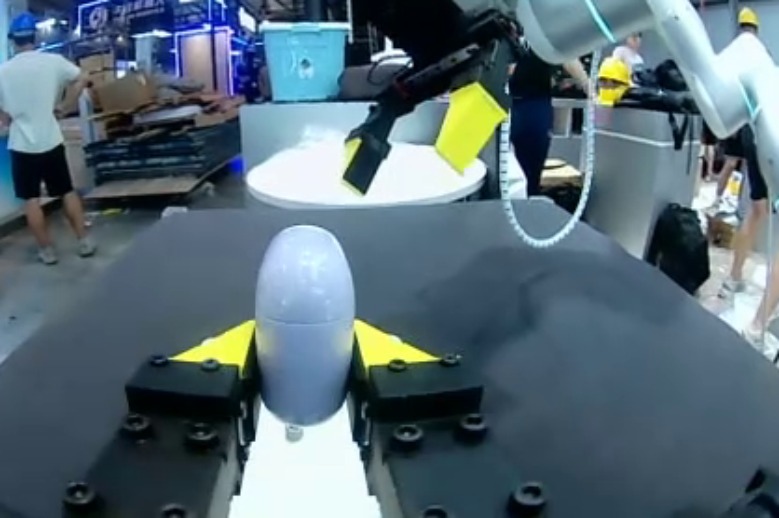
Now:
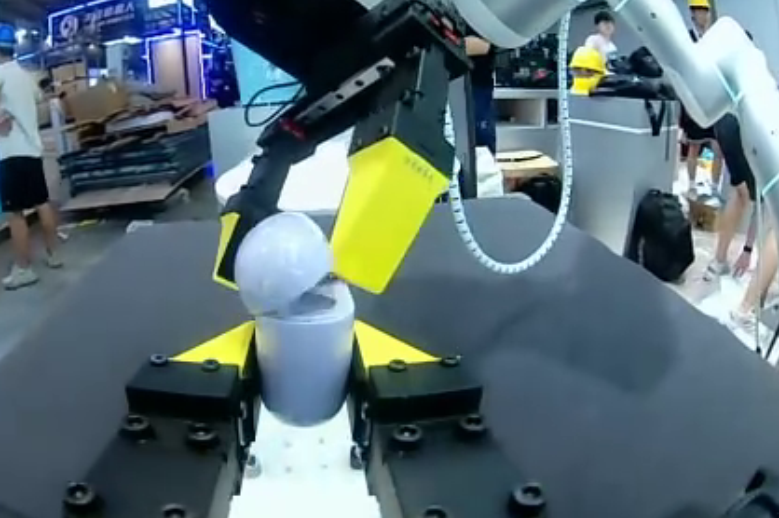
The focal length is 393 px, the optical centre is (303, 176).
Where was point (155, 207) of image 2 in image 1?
[179, 200]
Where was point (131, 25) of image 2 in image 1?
[160, 18]
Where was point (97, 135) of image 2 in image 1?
[124, 125]
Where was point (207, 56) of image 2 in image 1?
[236, 53]
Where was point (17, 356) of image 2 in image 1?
[52, 330]
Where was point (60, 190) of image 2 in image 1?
[85, 179]
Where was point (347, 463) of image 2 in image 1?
hidden
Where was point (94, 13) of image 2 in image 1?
[123, 6]
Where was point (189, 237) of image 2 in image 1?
[221, 225]
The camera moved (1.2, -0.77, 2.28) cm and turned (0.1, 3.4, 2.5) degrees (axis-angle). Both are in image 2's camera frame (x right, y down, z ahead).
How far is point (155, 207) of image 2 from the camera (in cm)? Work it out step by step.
Match in image 1: (179, 200)
Lens distortion: small
Without the rotation = (179, 200) rotated by (-0.1, -3.4, -2.5) degrees = (154, 207)
Shift in x = 154 - 155 = -1 px, too small to triangulate
Estimated depth: about 284.3 cm
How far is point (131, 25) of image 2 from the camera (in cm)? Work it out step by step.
Match in image 1: (160, 18)
Lens distortion: too large to triangulate
Estimated depth: about 490.2 cm
